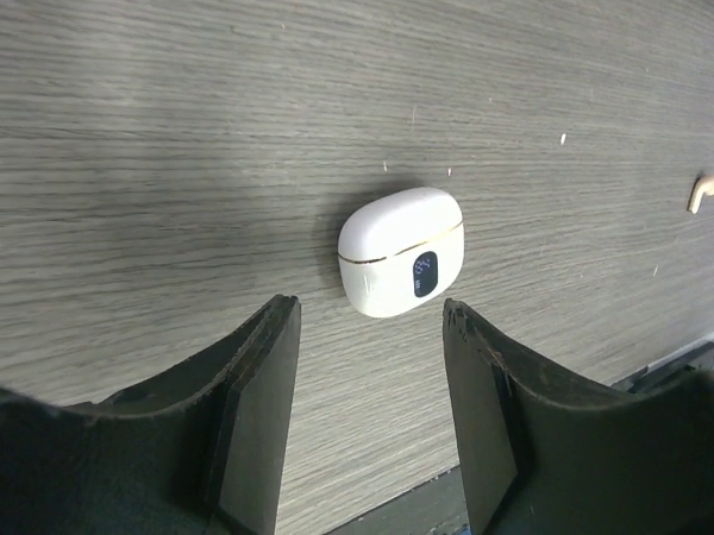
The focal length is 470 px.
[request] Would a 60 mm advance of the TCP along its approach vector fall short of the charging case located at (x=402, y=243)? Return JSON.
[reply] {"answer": false}
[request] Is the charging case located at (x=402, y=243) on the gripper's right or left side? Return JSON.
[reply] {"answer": "right"}
